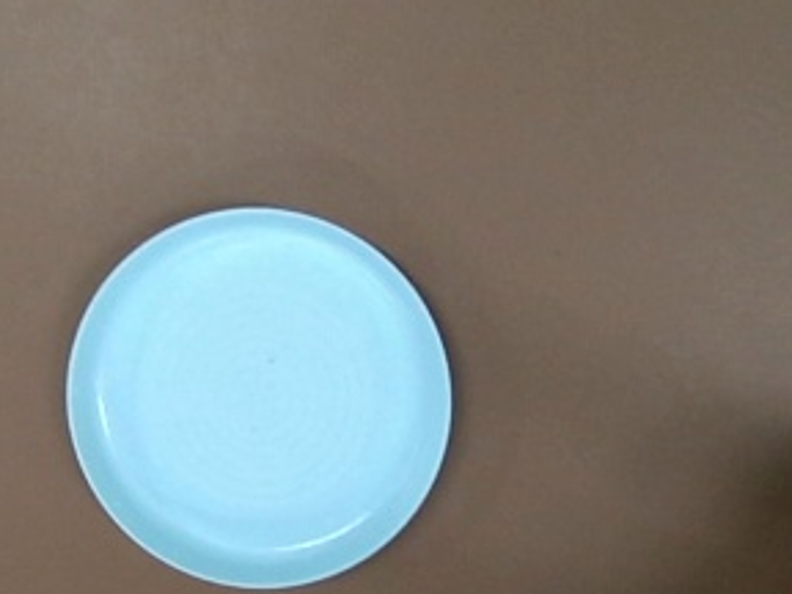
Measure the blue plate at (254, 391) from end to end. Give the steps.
Physical size ≈ 18.8 cm
Endpoints: (123, 261), (397, 536)
Apparent size = √((397 - 123)² + (536 - 261)²) = 388 px
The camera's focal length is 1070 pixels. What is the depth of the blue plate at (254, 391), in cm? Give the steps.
Distance = focal length · physical size / apparent size = 1070 · 18.8 / 388 = 51.8 cm
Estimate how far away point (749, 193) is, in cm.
48.7
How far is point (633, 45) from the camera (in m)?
0.478
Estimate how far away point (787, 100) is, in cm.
47.7
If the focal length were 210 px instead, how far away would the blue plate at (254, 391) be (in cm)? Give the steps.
Distance = focal length · physical size / apparent size = 210 · 18.8 / 388 = 10.2 cm
